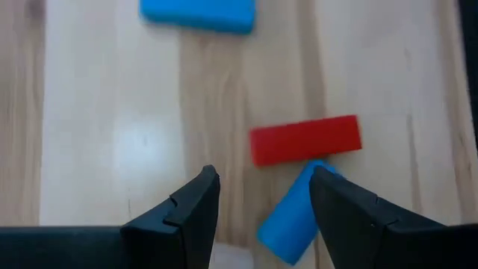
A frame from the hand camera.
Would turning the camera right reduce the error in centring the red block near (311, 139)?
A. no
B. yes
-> B. yes
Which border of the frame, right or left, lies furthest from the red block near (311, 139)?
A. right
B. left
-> B. left
